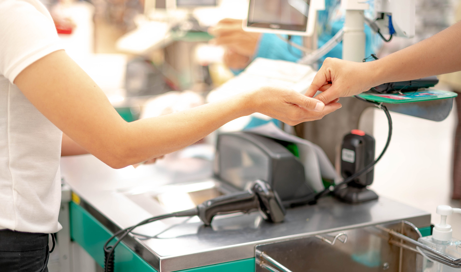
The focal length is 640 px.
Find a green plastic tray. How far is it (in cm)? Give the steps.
Pixel: (409, 96)
Edges: (359, 96), (457, 95)
Span in the image = sqrt((457 - 359)^2 + (96 - 95)^2) = 98 px
True span ≈ 20.0 cm
Depth = focal length * true span / span in the image = 640 * 20.0 / 98 = 130.6 cm
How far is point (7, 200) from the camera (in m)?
1.166
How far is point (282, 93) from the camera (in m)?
1.228
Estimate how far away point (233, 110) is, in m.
1.207
